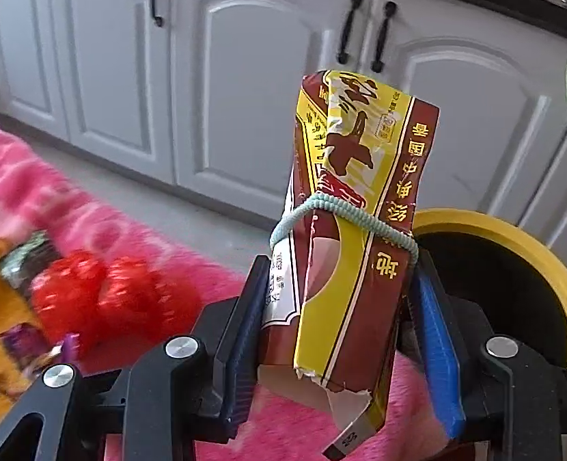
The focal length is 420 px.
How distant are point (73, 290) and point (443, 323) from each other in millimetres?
227

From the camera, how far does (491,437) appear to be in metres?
0.066

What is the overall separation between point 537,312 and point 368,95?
1.402ft

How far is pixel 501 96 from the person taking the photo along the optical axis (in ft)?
2.016

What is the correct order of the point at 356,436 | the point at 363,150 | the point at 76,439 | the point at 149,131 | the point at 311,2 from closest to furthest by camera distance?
the point at 76,439, the point at 356,436, the point at 363,150, the point at 311,2, the point at 149,131

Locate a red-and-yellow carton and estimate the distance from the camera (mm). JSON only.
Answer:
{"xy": [355, 232], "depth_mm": 104}

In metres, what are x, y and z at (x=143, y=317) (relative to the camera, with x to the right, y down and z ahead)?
(-0.086, 0.054, 0.243)

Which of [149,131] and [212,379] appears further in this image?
[149,131]

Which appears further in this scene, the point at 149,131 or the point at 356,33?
the point at 149,131

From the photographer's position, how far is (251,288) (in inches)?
4.06

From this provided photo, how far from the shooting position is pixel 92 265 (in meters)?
0.257

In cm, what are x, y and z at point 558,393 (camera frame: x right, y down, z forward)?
(5.2, 3.5, 6.6)

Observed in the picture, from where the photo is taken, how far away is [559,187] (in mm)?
681

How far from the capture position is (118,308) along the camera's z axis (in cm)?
24.0

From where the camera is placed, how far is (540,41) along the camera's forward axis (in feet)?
1.719

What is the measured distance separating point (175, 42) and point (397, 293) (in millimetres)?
832

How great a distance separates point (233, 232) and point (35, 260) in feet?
2.714

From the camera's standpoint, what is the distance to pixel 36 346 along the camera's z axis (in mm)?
228
